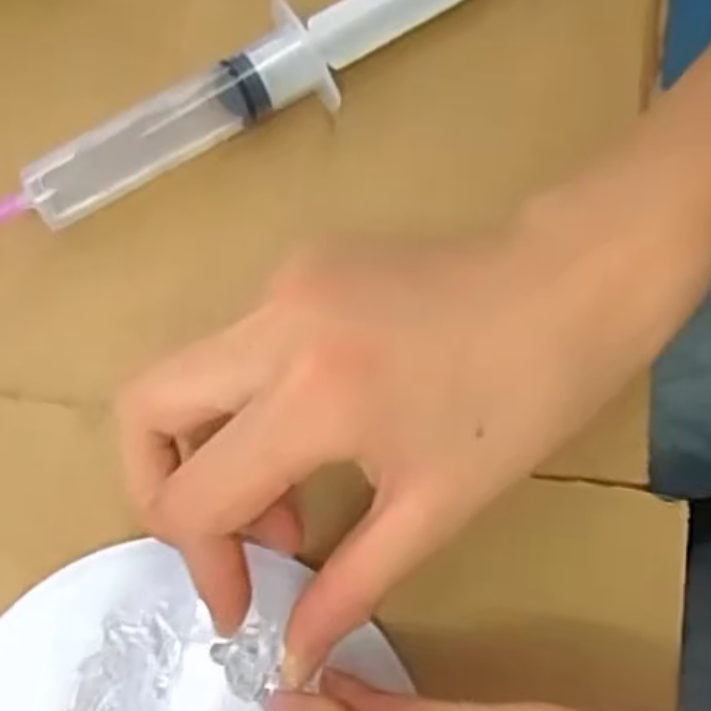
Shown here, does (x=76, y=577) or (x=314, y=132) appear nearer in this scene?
(x=76, y=577)

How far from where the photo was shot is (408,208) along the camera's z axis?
0.288m

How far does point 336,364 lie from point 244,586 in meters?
0.063

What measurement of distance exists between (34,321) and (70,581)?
0.075 m

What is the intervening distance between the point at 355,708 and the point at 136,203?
5.96 inches

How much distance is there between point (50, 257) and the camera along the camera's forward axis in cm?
28.4

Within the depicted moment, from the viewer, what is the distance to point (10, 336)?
0.280 metres

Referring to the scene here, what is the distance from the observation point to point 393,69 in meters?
0.300

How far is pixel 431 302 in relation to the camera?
0.223 metres

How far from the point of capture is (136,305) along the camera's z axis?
28.3 cm

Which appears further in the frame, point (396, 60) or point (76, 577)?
point (396, 60)

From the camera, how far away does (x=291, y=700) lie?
247 millimetres

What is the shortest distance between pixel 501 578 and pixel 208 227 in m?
0.130

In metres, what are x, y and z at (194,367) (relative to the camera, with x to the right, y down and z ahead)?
(-0.037, 0.003, 0.224)

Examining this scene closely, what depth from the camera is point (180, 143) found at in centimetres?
28.3

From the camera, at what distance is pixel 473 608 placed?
0.280 meters

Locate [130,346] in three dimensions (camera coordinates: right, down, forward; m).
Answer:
(-0.066, -0.003, 0.281)

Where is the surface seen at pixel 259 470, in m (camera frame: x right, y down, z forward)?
(-0.021, 0.024, 0.210)

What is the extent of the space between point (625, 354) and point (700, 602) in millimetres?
204
